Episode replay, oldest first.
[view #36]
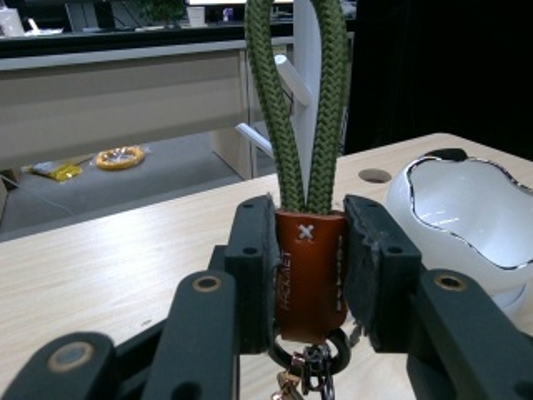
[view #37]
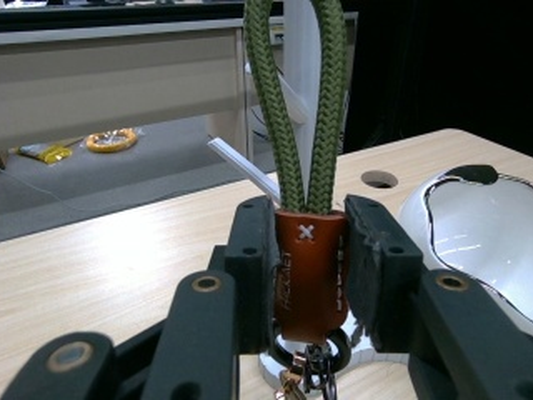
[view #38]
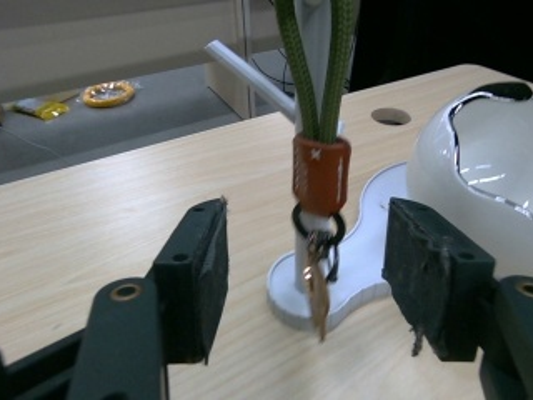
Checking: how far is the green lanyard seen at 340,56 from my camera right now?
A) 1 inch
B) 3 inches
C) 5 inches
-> C
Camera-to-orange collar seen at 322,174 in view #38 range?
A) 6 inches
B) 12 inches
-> A
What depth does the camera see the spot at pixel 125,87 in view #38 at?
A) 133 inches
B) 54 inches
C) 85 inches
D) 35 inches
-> C
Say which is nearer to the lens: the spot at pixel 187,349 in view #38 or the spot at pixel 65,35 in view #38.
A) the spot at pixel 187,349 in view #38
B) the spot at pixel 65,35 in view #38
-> A
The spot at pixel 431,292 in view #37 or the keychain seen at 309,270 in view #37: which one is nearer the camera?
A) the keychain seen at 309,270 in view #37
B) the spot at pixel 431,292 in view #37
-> B
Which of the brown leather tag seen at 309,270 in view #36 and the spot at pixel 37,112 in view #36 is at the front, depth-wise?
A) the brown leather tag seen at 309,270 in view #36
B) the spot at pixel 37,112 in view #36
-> A
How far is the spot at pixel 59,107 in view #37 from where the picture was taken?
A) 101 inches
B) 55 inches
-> B
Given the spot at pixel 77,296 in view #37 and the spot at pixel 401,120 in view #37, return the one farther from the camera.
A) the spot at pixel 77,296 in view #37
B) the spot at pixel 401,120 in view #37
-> B
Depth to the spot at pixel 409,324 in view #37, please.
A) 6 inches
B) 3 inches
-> B
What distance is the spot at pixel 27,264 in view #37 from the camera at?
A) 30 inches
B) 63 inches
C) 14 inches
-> C
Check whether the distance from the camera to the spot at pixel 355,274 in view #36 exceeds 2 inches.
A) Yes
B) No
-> A
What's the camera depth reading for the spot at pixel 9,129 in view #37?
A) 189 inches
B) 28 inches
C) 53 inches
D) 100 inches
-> C
